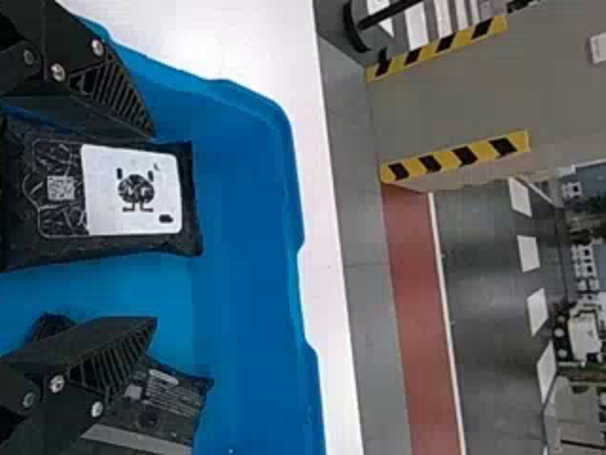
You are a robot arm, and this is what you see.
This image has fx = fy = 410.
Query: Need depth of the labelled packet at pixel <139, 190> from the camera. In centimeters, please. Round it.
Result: 26 cm
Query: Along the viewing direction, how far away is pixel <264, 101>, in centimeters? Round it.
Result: 32 cm
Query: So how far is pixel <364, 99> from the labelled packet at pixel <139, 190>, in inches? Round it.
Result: 92 in
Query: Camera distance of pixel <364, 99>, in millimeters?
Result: 2437 mm
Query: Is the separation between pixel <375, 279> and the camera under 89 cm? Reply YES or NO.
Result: NO
